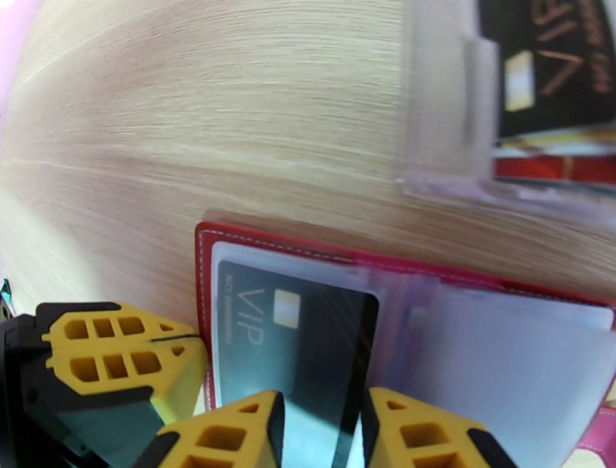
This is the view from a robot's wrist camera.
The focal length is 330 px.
How far does the TCP still need to travel forward to reach the level of the black VIP credit card at (296, 337)? Looks like 0.6 in.
Is the card holder at (495, 349) at a distance of less than 2.7 in from the tips of the gripper fingers? (yes/no) Yes.
how far in front of the tool tip is the dark VIP card at (557, 64), along the approach The dark VIP card at (557, 64) is 0.8 in ahead.
The dark VIP card at (557, 64) sits on which side of the fingers, left or right? My answer: right.
How far across, left or right, is the black VIP credit card at (296, 337) from the jaws? Roughly 0.4 in left.
Give the vertical distance between the gripper's pointing direction and the dark VIP card at (557, 64) in the hand-mounted camera view. Target offset 4.0 in up.
